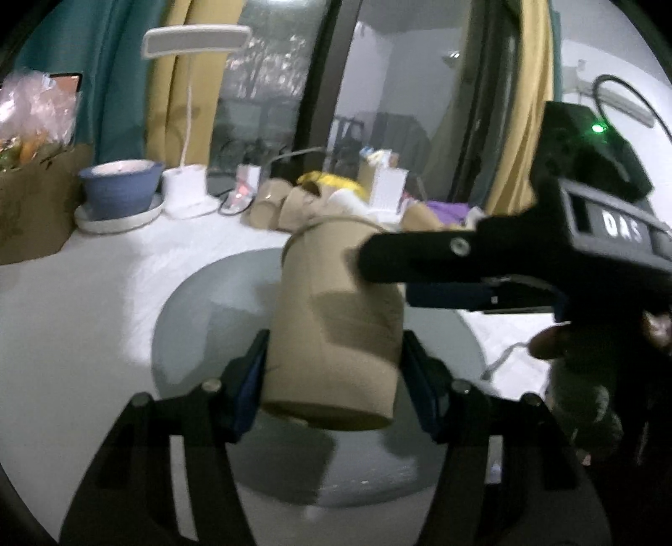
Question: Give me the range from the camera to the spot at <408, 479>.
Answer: About 11.3 cm.

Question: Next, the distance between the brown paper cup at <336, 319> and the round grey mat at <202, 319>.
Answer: About 15.6 cm.

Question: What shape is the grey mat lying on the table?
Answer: Round and flat

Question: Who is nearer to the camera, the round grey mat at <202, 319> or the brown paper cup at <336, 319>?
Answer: The brown paper cup.

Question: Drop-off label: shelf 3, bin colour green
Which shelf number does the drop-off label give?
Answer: Shelf 3

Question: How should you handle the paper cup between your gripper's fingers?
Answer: Grip it gently so that its thin sides don't get crushed.

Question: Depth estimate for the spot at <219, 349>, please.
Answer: About 17.5 cm.

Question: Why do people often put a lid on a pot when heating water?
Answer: A lid keeps the heat in, so the water boils sooner.

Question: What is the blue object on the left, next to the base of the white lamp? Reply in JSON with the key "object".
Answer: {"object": "plant pot"}

